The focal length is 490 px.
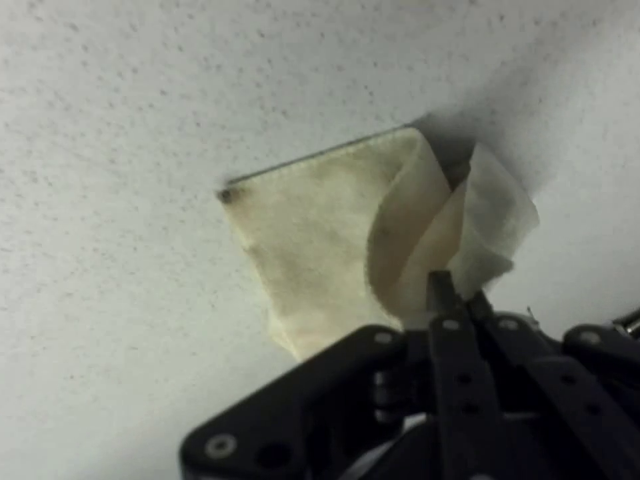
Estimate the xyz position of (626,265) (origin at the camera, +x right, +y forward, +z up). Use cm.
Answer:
(26.6, 40.6, -2.2)

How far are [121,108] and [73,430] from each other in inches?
12.13

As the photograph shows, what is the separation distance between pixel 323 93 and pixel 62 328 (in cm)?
20.7

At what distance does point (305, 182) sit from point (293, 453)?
167 millimetres

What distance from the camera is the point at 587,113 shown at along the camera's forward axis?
25.1 centimetres

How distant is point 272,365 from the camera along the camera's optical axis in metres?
0.395

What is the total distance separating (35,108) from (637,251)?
0.425 m

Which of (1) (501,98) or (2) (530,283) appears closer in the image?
(1) (501,98)

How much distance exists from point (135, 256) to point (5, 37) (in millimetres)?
119

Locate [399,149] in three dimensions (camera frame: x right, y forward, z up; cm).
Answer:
(3.9, 23.4, 4.4)

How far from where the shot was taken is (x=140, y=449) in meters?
0.466

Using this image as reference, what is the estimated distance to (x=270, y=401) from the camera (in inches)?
3.89

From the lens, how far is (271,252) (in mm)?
270

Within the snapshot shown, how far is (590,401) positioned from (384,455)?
4.0 centimetres

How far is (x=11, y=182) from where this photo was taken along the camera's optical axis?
8.44 inches

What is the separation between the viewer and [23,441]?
15.57 inches

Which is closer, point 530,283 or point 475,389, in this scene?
point 475,389

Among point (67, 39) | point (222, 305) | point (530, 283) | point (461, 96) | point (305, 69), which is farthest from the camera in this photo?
point (530, 283)

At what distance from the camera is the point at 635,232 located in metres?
0.364

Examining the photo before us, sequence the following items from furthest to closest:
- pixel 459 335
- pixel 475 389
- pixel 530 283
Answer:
pixel 530 283
pixel 459 335
pixel 475 389

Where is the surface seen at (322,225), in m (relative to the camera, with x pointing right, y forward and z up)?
(0.001, 0.260, 0.008)

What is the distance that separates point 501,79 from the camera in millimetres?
222

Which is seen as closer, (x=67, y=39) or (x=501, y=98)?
(x=67, y=39)
